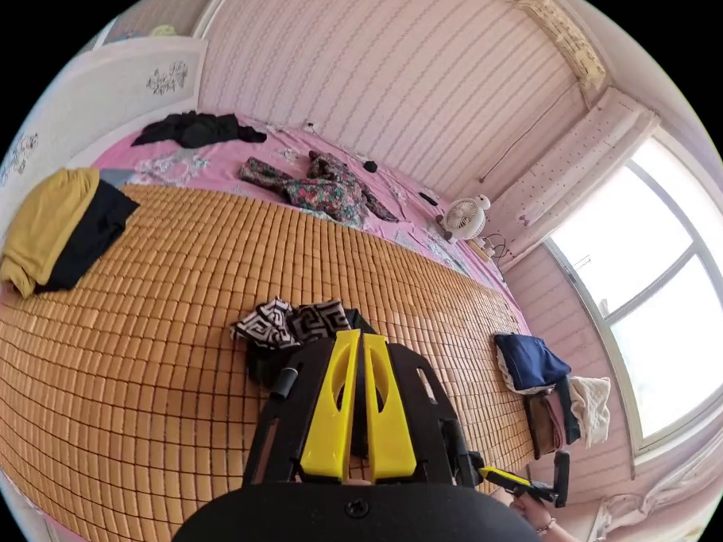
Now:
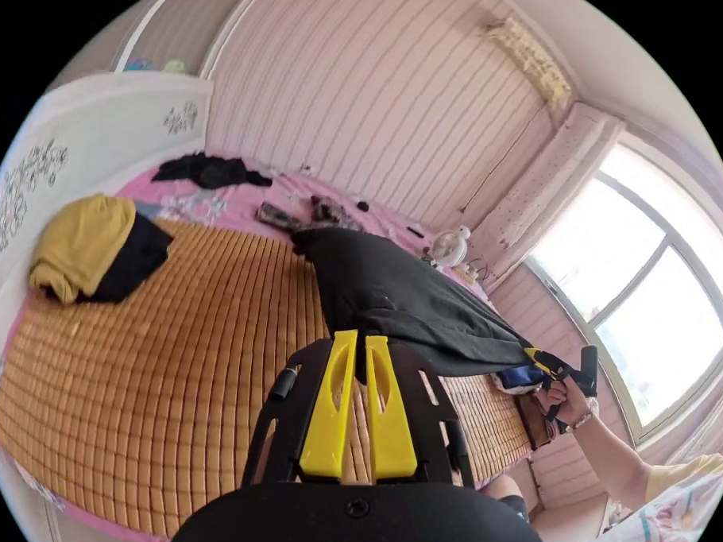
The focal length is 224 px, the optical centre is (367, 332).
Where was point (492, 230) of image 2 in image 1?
[512, 204]
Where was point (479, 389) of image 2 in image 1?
[487, 387]
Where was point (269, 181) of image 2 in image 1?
[263, 136]
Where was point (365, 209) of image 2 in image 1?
[373, 169]
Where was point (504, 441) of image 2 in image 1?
[508, 449]
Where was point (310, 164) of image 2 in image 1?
[313, 120]
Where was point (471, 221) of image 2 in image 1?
[491, 191]
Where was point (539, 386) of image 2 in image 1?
[551, 388]
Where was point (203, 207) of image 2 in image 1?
[181, 167]
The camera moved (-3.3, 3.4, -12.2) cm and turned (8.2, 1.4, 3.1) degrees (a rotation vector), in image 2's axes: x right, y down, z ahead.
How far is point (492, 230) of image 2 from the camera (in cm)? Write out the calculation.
Match in image 1: (512, 204)
Lens distortion: too large to triangulate
Estimated depth ≈ 192.6 cm
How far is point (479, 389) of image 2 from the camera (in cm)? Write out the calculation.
Match in image 1: (487, 387)
Lens distortion: too large to triangulate
Estimated depth ≈ 71.0 cm
